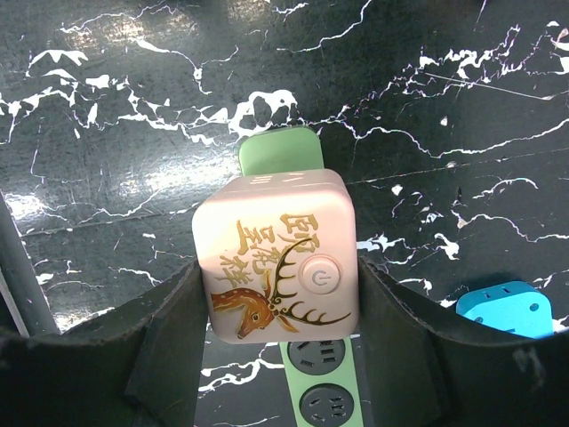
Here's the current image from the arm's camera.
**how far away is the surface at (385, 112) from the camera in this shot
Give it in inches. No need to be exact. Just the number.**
8

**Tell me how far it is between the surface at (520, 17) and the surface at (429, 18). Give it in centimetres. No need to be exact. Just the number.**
5

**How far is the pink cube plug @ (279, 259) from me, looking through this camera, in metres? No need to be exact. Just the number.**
0.12

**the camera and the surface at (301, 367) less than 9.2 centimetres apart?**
no

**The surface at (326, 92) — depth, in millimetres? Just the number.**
206

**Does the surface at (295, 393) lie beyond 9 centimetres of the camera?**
yes

